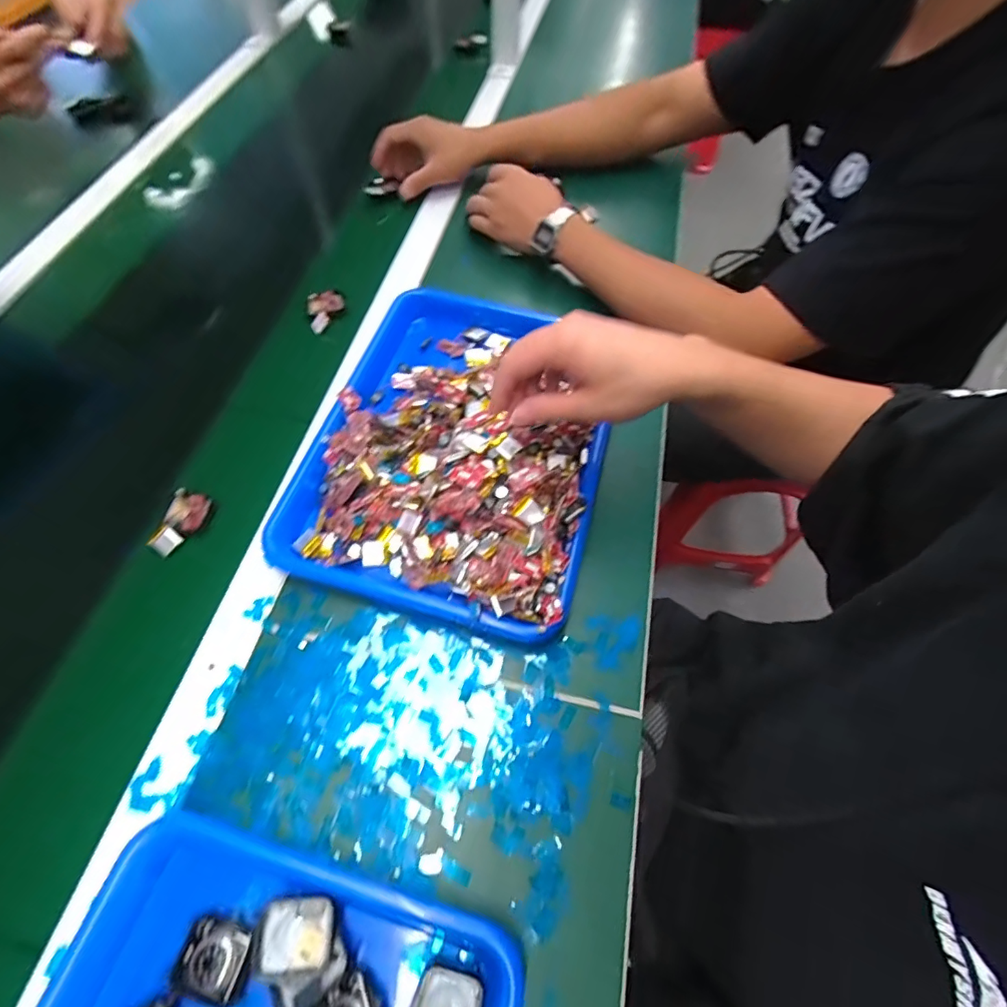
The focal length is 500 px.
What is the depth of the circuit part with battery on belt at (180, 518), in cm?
42.8
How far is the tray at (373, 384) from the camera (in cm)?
46.2
